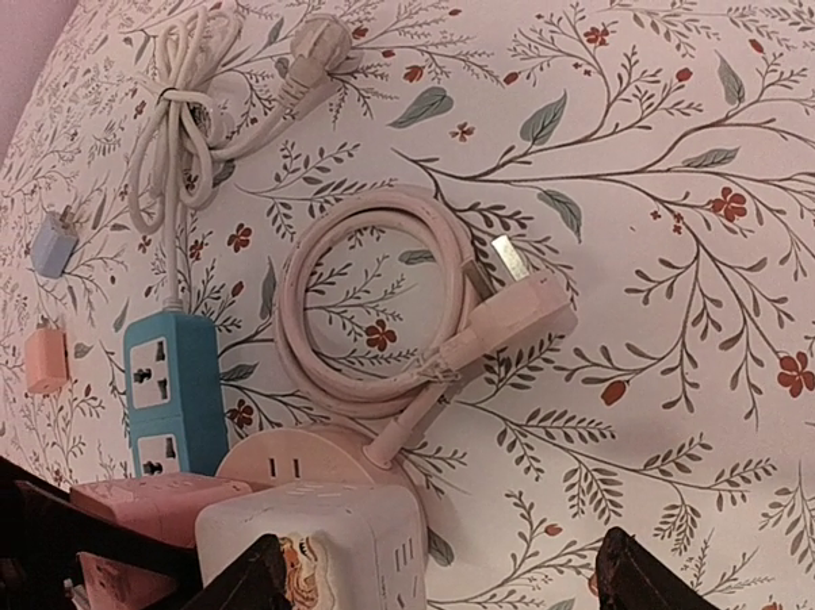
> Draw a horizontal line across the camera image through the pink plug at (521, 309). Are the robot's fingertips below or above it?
The robot's fingertips appear below the pink plug at (521, 309) in the camera image.
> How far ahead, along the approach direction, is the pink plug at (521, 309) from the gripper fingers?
3 inches forward.
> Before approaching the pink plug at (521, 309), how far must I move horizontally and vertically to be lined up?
That's 1 inch right and 1 inch up.
